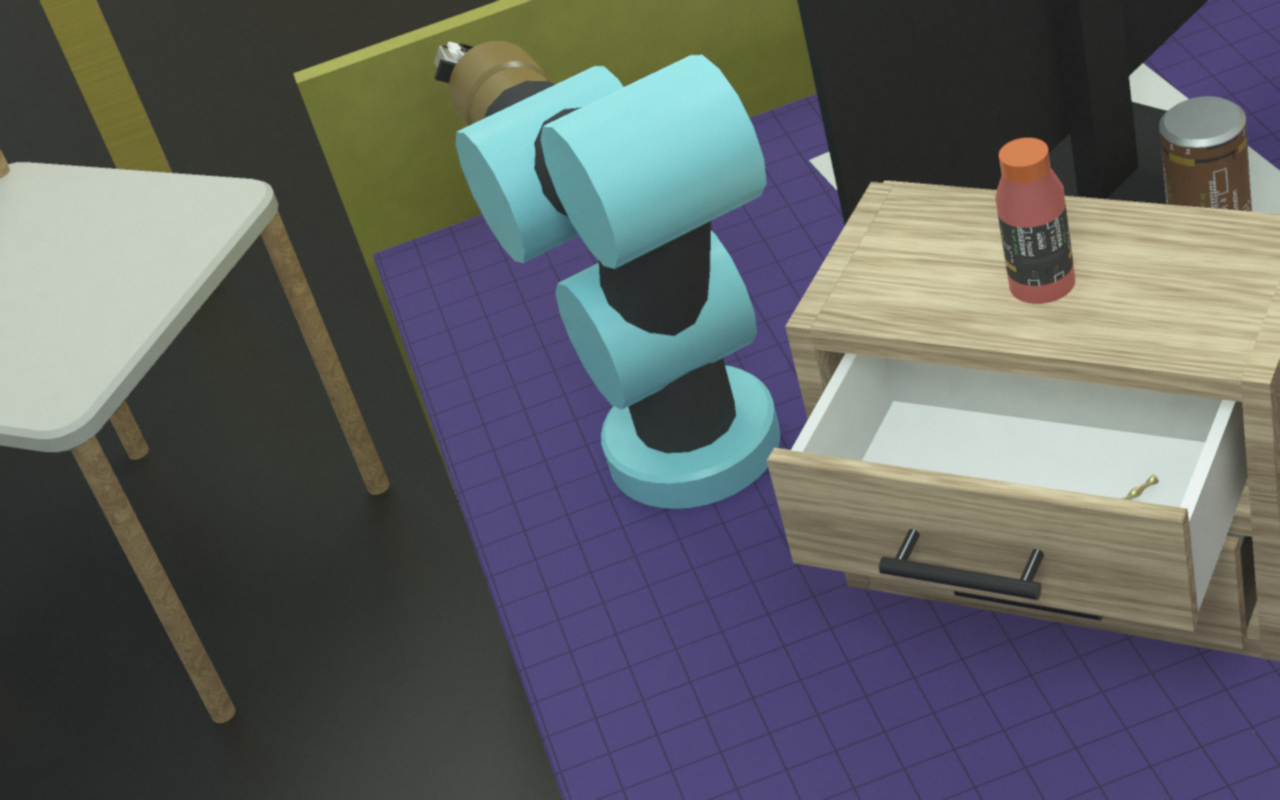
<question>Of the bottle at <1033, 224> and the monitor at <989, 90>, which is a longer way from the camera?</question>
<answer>monitor</answer>
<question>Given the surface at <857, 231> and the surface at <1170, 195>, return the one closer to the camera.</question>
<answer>surface at <857, 231></answer>
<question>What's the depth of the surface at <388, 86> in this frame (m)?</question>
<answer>2.11</answer>
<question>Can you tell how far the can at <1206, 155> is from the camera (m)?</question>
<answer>1.74</answer>
